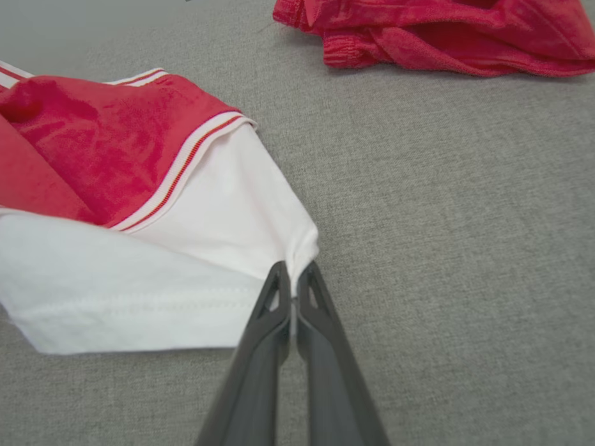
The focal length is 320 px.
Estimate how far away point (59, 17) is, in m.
0.561
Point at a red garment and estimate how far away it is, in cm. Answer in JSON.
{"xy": [485, 31], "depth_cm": 14.6}
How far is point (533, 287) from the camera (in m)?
0.113
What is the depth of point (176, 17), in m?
0.298
